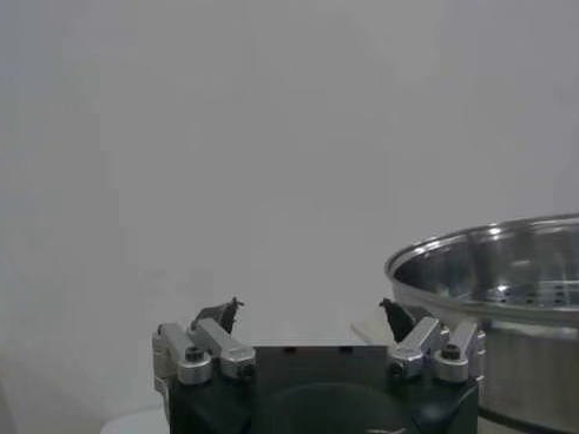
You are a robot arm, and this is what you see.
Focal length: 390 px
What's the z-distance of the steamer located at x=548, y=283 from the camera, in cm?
39.8 cm
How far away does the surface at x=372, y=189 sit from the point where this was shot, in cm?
63.6 cm
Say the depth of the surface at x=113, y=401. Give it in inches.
25.3 in
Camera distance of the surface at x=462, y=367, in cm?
14.7 cm
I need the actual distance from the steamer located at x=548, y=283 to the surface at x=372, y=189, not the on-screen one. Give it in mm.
296 mm
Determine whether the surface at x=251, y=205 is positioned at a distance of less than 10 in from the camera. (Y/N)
N
